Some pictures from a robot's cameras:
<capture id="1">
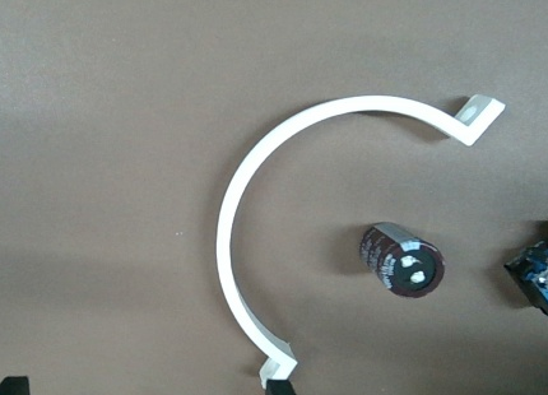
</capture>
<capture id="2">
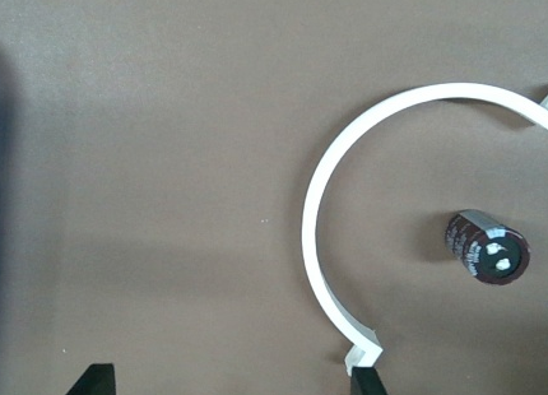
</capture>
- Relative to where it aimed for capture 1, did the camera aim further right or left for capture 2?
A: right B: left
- B
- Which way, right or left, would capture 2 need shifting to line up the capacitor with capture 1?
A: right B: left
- B
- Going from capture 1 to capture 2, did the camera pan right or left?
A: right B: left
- B
